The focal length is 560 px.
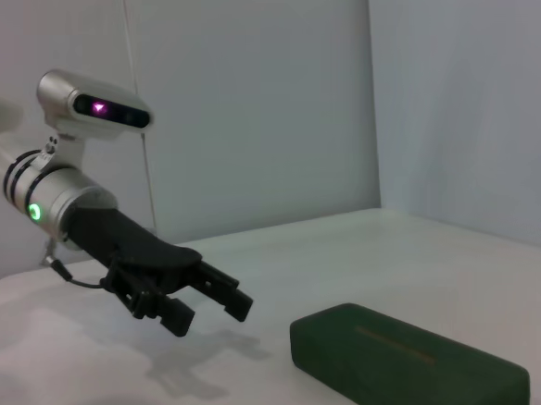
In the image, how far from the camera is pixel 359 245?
28.41 inches

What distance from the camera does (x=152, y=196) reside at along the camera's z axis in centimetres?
77.2

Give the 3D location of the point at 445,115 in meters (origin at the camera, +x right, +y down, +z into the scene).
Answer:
(0.228, -0.114, 0.738)

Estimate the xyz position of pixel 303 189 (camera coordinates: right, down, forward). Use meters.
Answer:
(0.052, -0.021, 0.890)

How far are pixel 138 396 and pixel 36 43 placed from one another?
1.522ft

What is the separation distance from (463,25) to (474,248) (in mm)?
268

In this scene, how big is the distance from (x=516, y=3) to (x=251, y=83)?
355 mm

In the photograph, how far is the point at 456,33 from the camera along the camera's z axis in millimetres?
692

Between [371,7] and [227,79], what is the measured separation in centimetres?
24.4

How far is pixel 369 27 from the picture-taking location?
0.87m

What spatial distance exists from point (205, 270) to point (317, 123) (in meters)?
0.51

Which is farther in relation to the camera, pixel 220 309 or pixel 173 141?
pixel 173 141

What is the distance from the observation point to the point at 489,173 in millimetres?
688

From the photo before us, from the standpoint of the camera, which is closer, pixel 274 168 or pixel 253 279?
pixel 253 279

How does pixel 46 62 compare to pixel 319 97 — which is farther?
pixel 319 97

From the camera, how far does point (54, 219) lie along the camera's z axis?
412 mm

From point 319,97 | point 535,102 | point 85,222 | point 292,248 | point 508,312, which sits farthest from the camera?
point 319,97

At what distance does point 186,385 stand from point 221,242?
377 mm

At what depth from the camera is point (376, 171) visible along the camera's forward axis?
0.95m

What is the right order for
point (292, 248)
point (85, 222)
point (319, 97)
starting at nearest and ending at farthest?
point (85, 222) → point (292, 248) → point (319, 97)

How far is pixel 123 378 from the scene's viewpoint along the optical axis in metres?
0.42

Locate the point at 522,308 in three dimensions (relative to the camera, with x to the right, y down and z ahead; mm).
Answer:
(221, 93, 500)

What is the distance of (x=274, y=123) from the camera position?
2.753 feet
